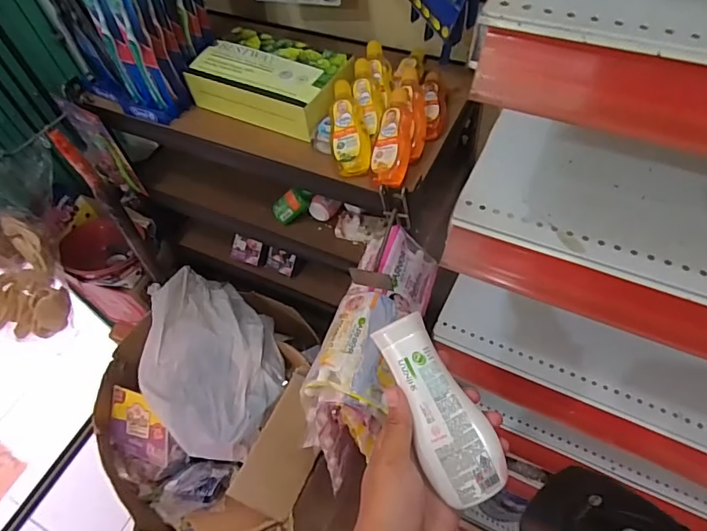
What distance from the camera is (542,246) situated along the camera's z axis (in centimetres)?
39.8

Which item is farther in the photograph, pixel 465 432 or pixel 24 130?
pixel 24 130

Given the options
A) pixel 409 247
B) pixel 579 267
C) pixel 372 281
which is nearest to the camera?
pixel 579 267

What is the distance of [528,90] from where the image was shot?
0.912 feet

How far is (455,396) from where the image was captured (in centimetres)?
34.3

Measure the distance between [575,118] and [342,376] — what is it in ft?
1.151

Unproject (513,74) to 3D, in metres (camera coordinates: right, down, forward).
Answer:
(0.093, -0.111, 0.277)

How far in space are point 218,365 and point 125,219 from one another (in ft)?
1.094

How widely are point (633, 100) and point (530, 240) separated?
15.8cm

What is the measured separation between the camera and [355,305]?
1.890ft

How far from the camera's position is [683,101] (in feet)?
0.821

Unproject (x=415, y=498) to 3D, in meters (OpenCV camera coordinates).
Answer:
(0.041, 0.154, 0.316)

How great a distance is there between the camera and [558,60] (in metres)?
0.264

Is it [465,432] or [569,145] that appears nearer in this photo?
[465,432]

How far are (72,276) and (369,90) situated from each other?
755 millimetres

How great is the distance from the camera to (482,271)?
1.374ft

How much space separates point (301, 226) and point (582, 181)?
20.08 inches

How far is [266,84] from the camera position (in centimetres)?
67.0

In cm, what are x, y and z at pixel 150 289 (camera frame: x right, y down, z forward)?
(-43.9, 5.2, 104.3)

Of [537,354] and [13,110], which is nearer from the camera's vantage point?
[537,354]

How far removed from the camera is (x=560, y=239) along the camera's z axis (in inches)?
15.62

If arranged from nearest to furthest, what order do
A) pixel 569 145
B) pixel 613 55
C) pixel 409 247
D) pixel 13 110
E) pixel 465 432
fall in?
pixel 613 55 < pixel 465 432 < pixel 569 145 < pixel 409 247 < pixel 13 110

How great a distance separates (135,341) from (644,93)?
108.5cm
